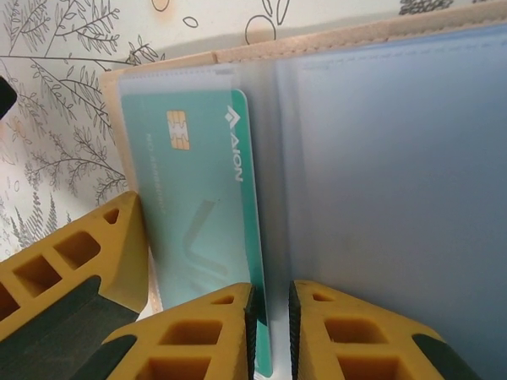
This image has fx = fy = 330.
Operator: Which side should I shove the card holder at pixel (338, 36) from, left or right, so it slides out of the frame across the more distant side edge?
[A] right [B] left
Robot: A
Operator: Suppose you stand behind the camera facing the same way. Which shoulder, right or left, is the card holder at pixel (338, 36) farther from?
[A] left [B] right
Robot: A
